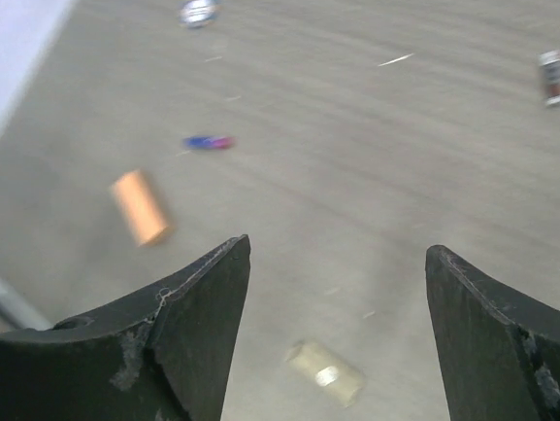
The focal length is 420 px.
the orange block width, estimated	3.5 centimetres
the orange block z-depth	40.2 centimetres
dist the battery at pixel (551,64) to the orange block at pixel (134,197)	38.4 centimetres
